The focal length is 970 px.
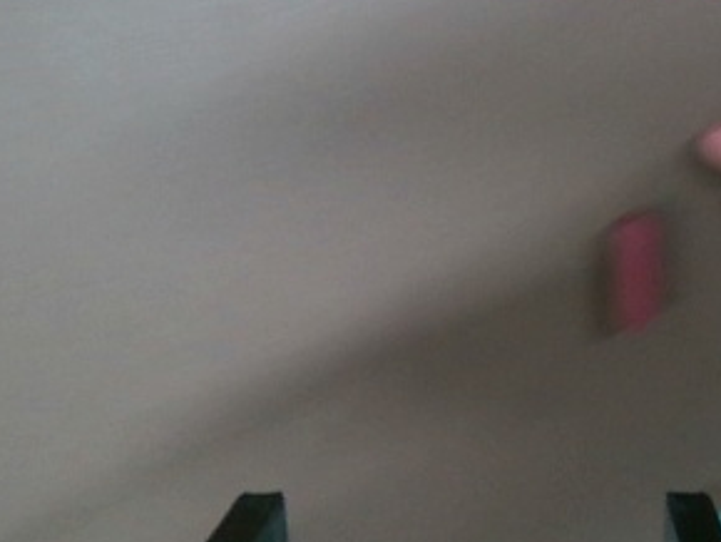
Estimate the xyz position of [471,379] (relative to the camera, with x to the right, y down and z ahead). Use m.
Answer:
(0.029, 0.027, 0.247)

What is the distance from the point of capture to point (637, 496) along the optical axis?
25.4 centimetres

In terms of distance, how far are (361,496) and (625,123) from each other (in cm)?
11.7

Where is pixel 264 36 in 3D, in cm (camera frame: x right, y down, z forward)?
(-2.2, -5.4, 22.6)

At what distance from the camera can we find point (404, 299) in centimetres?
24.2

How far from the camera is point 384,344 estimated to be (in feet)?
0.806

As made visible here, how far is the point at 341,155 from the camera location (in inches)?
9.16

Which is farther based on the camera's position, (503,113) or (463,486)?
(463,486)

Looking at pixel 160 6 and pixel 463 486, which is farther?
pixel 463 486

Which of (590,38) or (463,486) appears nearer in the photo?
(590,38)

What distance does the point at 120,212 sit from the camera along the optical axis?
240 millimetres

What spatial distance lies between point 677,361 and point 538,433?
0.133ft

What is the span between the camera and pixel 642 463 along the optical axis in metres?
0.251

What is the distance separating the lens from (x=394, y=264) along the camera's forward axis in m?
0.240

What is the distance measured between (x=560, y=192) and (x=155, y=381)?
0.360ft

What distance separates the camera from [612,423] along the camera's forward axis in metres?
0.249

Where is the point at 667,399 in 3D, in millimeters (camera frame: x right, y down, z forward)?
(80, 34, 246)

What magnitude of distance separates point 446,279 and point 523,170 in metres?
0.033

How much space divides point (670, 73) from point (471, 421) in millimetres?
101

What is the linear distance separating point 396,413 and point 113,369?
0.229 ft

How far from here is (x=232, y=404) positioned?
25.3cm
